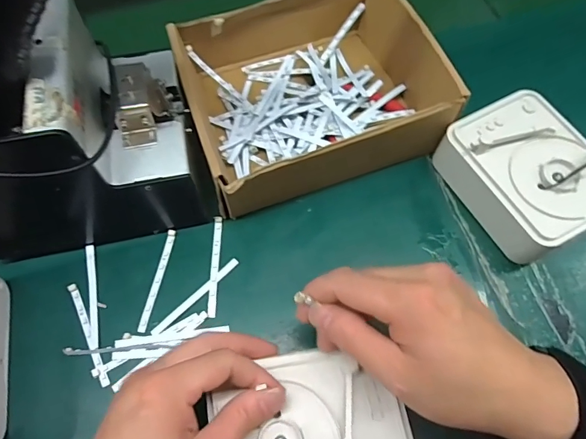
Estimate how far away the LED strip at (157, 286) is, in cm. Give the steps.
Edges: (173, 230), (141, 333)
Real size ≈ 9.0 cm
Size in the image = √((173 − 141)² + (333 − 230)²) = 108 px
Focal length ≈ 410 px
Distance = focal length × real size ÷ size in the image = 410 × 9.0 ÷ 108 = 34.2 cm
